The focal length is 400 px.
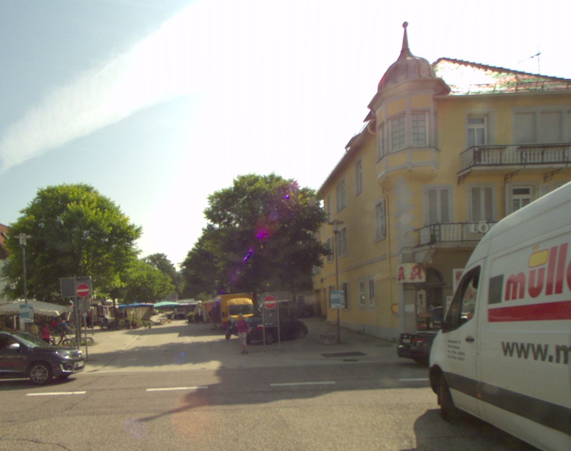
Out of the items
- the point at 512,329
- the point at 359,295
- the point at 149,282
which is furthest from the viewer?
the point at 149,282

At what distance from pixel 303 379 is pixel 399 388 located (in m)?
2.35

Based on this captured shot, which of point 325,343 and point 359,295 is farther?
point 359,295

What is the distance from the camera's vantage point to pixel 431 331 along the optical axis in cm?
564

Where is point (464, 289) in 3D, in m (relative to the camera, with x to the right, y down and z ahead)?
(2.23, 0.87, 5.69)

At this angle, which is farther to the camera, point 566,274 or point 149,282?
point 149,282

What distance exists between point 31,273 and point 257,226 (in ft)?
41.9

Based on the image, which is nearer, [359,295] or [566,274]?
[566,274]

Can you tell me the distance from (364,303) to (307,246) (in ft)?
14.8

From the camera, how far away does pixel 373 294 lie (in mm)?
22294

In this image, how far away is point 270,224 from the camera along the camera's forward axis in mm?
22531

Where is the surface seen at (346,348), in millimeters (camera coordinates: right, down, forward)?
(2503, 5228, 17326)

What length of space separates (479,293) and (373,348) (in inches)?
509

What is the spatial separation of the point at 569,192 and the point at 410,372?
8399mm

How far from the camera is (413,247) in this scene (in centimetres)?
1887

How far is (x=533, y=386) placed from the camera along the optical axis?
365cm

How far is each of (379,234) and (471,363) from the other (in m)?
17.1

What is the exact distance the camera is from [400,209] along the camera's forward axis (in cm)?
1909

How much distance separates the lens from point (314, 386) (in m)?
8.99

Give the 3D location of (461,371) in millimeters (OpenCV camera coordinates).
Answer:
(2137, 1829, 5241)

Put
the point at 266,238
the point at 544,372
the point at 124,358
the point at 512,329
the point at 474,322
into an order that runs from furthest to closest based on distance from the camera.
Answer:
the point at 266,238, the point at 124,358, the point at 474,322, the point at 512,329, the point at 544,372

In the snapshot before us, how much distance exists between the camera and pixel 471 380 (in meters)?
4.93

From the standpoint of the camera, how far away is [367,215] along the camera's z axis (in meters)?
23.3
